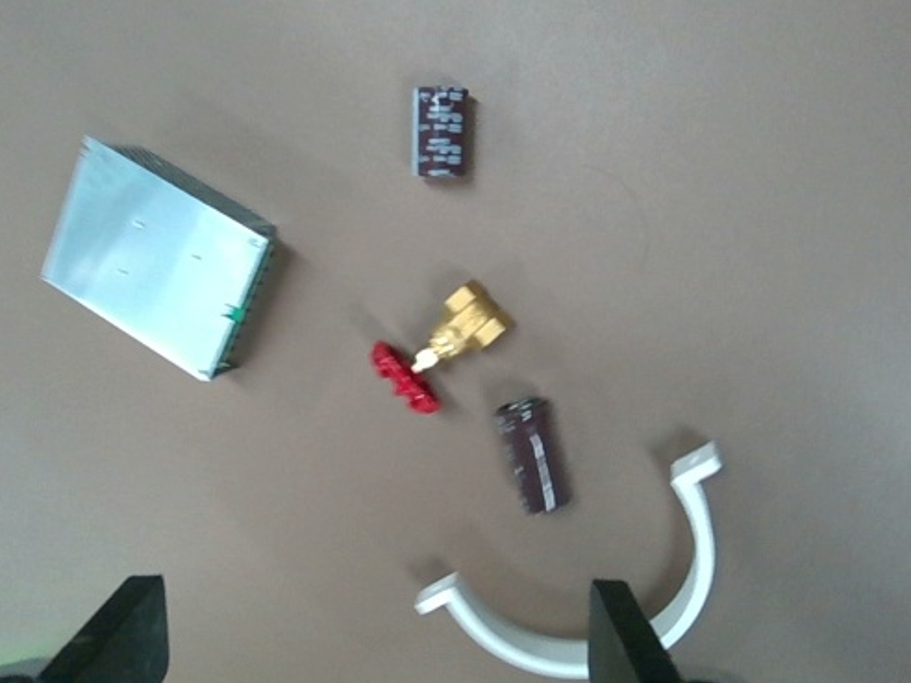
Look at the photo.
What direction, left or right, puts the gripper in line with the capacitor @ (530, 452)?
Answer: Hmm, right.
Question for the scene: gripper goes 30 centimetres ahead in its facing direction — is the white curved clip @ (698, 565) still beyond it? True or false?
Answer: False
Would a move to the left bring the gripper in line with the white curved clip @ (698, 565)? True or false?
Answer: False
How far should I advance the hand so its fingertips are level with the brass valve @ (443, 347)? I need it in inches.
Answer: Still 9.5 inches.
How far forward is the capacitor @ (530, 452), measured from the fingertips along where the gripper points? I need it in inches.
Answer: Approximately 9.4 inches.
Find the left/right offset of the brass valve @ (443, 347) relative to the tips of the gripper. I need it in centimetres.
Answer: 2.2 centimetres right to line up with the brass valve @ (443, 347).
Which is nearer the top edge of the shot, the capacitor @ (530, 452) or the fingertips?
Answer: The capacitor @ (530, 452) is nearer the top of the shot than the fingertips.
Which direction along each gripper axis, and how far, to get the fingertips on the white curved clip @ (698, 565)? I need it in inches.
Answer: Using the gripper's own axes, the move from the fingertips to the white curved clip @ (698, 565) is 6.3 inches right, 3.0 inches down and 8.6 inches forward.
